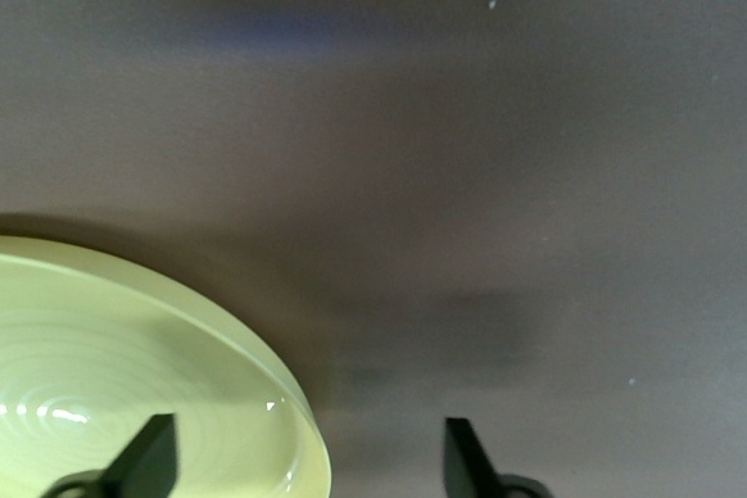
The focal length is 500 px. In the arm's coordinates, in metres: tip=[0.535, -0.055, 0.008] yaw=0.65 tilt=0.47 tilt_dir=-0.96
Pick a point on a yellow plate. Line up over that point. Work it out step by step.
Yellow plate: at (89, 379)
Where the gripper would land: (315, 417)
Gap right in the picture ≈ -0.076 m
Gap up in the picture ≈ 0.012 m
Picture right, in the arm's axes = (cos(yaw), sin(yaw)) = (cos(0.65), sin(0.65)) = (0.796, 0.605)
Picture up, in the arm's axes = (-sin(yaw), cos(yaw)) = (-0.605, 0.796)
Move = gap right * picture right + gap up * picture up = -0.076 * (0.796, 0.605) + 0.012 * (-0.605, 0.796) = (-0.068, -0.036) m
Target = tip + move = (0.535, -0.055) + (-0.068, -0.036) = (0.467, -0.091) m
Length of the move = sqrt((-0.068)^2 + (-0.036)^2) = 0.077 m
Lined up before moving (within 0.02 m)? 0.077 >= 0.02, so no
